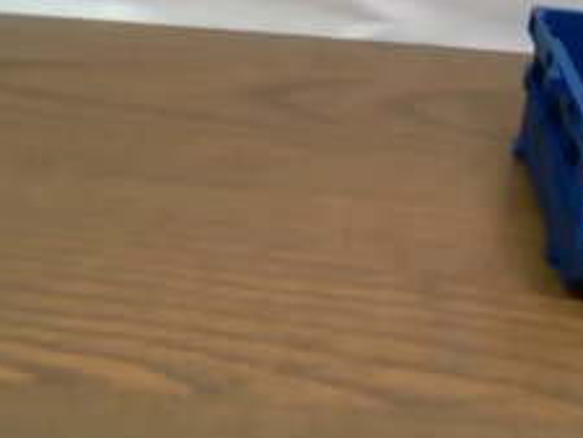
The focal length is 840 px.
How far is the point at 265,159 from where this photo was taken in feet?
1.544

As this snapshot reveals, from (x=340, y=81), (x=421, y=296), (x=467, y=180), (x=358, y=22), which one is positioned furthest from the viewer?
(x=358, y=22)

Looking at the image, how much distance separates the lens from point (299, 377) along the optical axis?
0.336 meters

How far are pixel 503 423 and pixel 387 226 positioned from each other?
0.428 ft

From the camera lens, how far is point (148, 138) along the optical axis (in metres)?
0.483

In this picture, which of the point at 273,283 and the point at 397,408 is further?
the point at 273,283

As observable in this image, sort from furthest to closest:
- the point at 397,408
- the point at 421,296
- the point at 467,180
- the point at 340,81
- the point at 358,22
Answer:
the point at 358,22 → the point at 340,81 → the point at 467,180 → the point at 421,296 → the point at 397,408

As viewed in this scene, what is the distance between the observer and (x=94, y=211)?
42.2 centimetres

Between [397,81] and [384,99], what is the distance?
1.16 inches

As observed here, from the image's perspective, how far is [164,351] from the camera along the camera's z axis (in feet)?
1.134

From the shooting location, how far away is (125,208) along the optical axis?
0.426 metres

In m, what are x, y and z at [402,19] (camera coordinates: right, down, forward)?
(0.080, -0.143, 0.594)

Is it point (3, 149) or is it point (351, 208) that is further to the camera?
point (3, 149)

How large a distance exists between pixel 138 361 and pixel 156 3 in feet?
1.130

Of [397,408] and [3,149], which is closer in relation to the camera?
[397,408]

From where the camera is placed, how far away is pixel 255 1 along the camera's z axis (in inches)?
23.56

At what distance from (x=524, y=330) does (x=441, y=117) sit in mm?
190

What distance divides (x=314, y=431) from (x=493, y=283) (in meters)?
0.123

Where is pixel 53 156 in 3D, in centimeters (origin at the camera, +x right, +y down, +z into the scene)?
(-13.0, -3.4, 46.2)

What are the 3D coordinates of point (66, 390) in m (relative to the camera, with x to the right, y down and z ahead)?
(-0.086, 0.065, 0.326)

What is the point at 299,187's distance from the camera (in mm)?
450

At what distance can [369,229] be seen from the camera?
42.1cm
